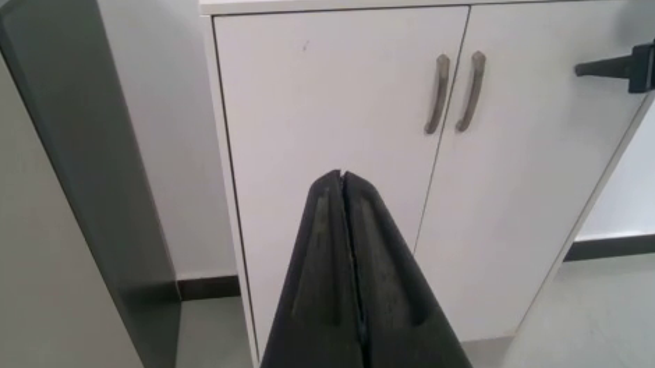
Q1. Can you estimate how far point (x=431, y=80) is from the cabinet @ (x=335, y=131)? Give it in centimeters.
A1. 10.8 centimetres

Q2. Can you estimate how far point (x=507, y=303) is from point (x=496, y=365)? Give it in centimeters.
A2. 22.6 centimetres

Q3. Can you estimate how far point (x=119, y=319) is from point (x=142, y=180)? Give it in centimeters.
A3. 23.8 centimetres

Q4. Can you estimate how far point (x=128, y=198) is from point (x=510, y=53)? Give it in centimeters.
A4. 54.4 centimetres

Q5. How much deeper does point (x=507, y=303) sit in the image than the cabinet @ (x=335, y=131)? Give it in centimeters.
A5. 27.9 centimetres

